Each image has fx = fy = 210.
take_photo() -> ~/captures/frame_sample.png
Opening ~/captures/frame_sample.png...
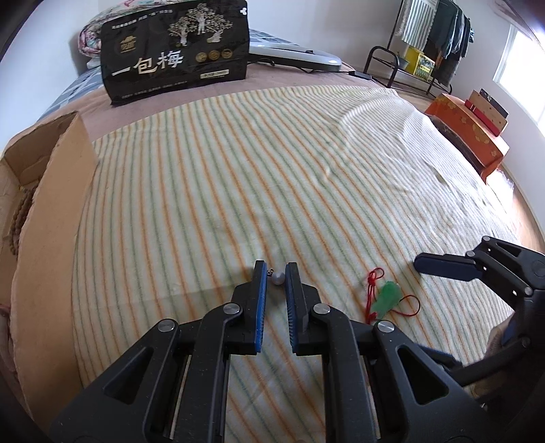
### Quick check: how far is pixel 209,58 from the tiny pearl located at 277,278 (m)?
0.315m

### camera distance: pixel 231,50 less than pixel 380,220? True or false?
False

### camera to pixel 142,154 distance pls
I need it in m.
0.166m

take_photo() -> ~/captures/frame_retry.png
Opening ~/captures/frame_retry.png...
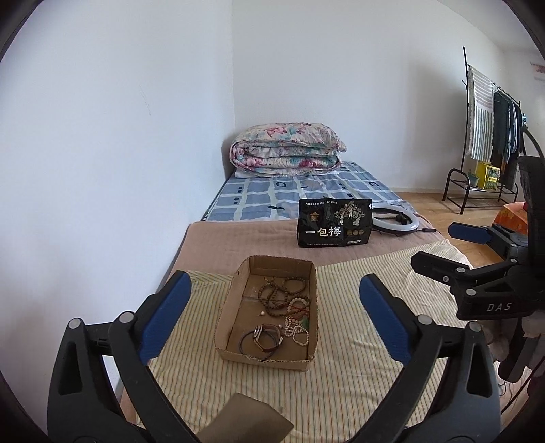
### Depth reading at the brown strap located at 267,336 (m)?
0.362m

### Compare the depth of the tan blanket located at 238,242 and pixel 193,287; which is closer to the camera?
Pixel 193,287

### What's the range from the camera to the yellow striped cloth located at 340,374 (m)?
0.280m

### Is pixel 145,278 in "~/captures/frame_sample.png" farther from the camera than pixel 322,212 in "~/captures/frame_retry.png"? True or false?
False

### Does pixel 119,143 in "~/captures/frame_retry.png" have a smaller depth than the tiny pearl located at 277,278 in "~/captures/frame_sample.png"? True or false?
False

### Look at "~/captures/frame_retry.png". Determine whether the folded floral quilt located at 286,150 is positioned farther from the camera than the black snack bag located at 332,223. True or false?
True

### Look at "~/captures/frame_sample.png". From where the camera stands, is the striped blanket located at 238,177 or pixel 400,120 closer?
The striped blanket located at 238,177

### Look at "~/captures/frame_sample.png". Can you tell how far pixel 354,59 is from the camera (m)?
1.556m

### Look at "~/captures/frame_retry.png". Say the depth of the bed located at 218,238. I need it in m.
0.686m

